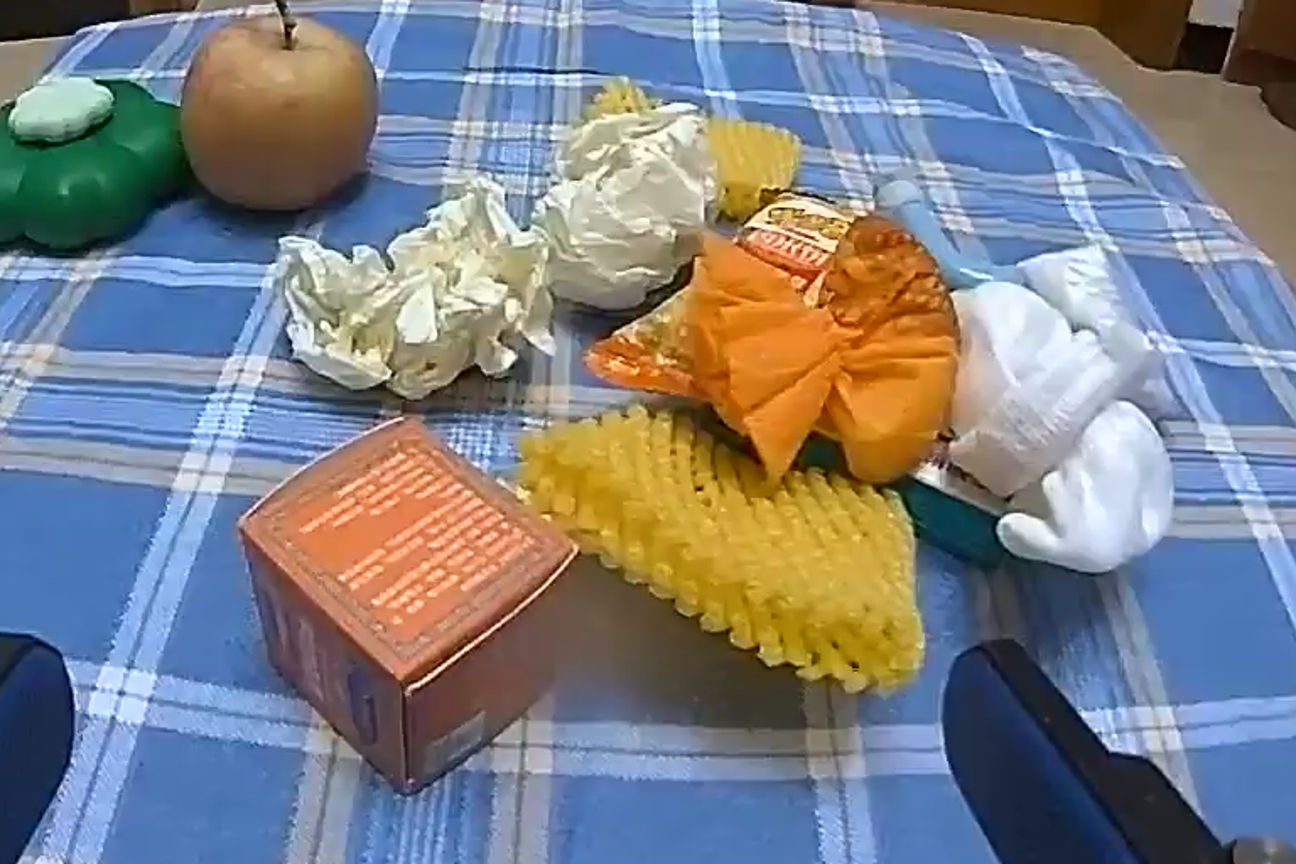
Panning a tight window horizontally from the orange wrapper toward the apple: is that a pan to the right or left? Left
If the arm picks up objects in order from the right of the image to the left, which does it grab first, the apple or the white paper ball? The white paper ball
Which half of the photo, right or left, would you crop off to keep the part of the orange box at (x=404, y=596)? Right
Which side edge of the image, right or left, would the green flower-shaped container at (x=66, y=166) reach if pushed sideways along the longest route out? Right
